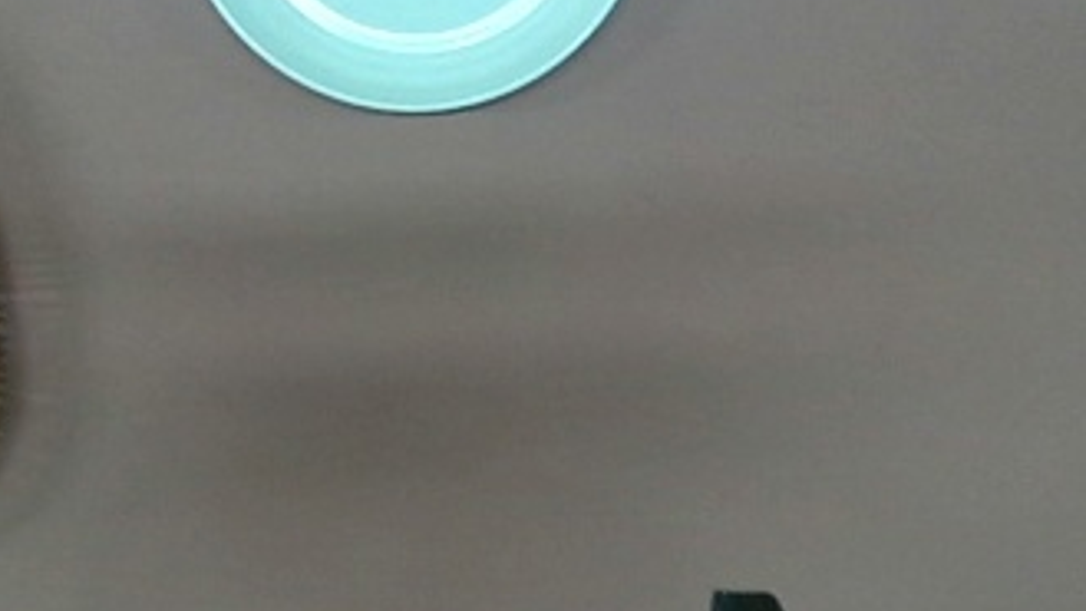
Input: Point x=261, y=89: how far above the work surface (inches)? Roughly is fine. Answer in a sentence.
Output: Its height is 0 inches.
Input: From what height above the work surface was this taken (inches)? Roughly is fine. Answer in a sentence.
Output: It's 22 inches up.
